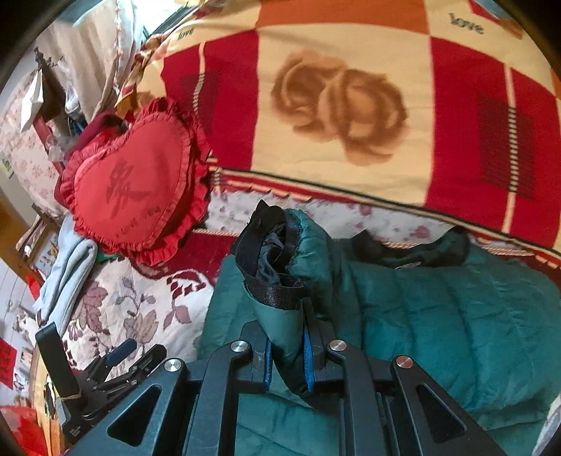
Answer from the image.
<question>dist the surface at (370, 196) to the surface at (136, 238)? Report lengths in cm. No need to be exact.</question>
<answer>46 centimeters</answer>
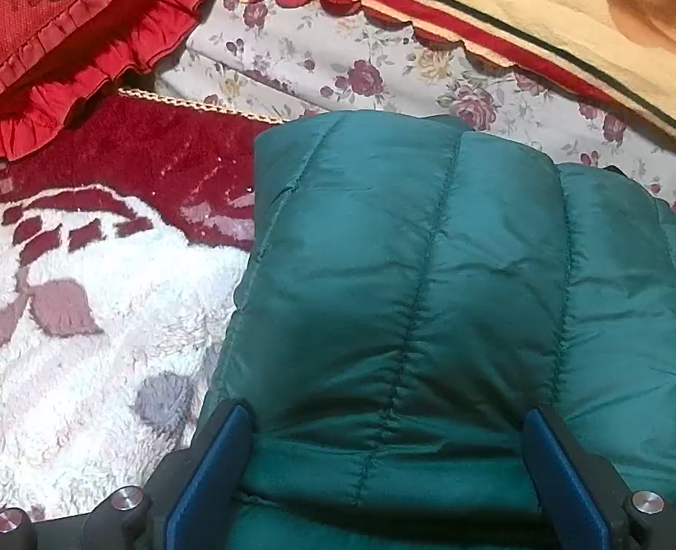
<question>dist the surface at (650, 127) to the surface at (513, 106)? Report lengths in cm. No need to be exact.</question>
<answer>10 centimeters</answer>
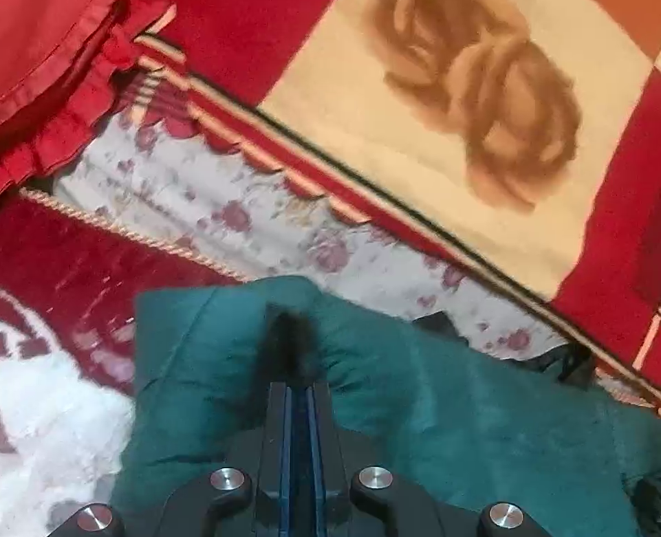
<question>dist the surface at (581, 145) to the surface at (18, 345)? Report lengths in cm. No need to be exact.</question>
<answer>45 centimeters</answer>
